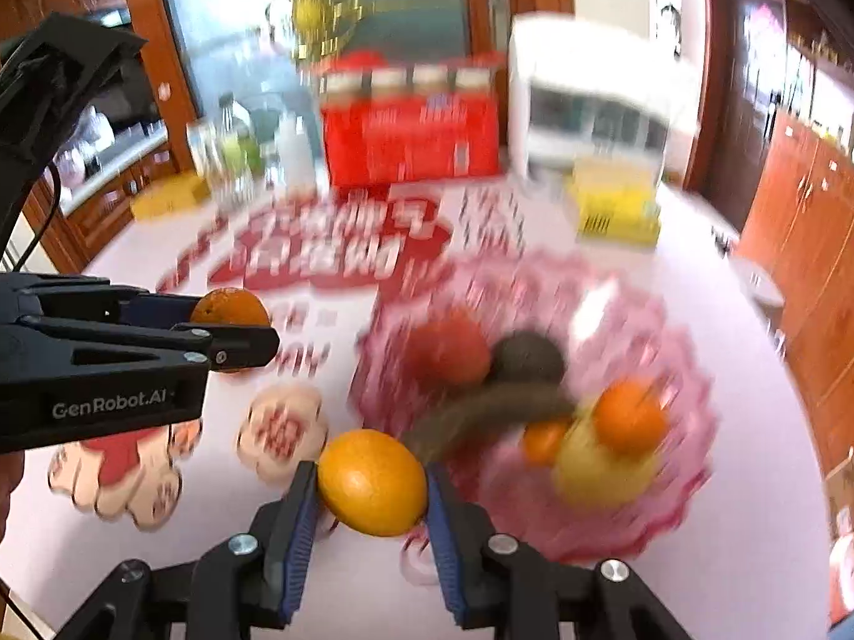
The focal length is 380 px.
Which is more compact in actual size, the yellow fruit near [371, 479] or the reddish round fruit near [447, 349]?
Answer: the yellow fruit
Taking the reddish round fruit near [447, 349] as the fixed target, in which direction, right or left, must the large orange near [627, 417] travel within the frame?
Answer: left
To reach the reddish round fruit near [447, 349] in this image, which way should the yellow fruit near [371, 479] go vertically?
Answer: up
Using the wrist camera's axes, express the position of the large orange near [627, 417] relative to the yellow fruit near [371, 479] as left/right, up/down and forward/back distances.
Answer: 5.1 inches to the right / 0.3 inches up / 2.2 inches forward
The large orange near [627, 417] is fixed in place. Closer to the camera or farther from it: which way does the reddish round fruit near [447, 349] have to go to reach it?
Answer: closer
